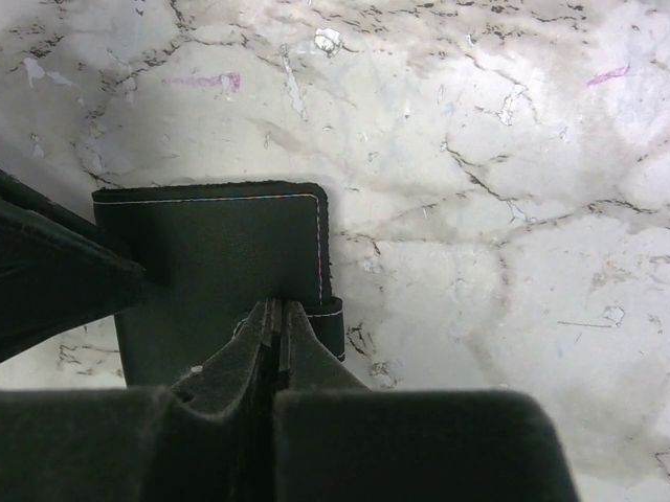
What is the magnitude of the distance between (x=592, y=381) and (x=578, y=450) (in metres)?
0.03

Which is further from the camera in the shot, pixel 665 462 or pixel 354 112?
pixel 665 462

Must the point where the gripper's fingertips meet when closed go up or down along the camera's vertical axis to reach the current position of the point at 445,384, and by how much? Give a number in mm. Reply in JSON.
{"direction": "down", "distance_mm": 30}

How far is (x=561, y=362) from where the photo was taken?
16.5 centimetres

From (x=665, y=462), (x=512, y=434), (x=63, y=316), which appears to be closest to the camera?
(x=512, y=434)

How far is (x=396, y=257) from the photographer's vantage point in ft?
0.52

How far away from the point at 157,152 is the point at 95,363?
0.09m

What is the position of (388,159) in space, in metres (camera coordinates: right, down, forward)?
(0.017, -0.030, 0.149)

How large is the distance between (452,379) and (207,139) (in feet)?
0.40

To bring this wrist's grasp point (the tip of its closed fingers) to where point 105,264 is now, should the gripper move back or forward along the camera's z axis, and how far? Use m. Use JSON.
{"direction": "back", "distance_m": 0.020}

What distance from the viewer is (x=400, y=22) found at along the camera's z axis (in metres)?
0.14

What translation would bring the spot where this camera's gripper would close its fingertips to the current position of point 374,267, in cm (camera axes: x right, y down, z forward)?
(3.0, -1.4, 1.1)

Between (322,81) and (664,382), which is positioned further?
(664,382)

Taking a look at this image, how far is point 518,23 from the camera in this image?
13.5 centimetres

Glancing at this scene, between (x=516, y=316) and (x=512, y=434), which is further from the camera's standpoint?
(x=516, y=316)

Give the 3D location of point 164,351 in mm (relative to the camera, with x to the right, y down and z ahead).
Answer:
(-64, 38, 166)

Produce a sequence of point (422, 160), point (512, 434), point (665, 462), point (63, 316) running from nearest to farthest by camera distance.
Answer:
point (512, 434)
point (63, 316)
point (422, 160)
point (665, 462)

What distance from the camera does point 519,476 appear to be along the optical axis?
31mm

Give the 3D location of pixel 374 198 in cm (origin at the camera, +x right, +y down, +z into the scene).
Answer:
(1.3, -1.8, 15.3)

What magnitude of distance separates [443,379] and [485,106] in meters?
0.10

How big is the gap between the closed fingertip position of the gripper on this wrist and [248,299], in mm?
16

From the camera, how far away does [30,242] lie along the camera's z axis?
11.2cm

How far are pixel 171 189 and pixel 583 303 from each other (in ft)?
0.48

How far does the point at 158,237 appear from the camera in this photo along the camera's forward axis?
0.15 meters

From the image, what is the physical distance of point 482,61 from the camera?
0.455 ft

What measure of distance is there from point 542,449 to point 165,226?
0.469 ft

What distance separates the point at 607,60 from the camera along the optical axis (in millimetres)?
137
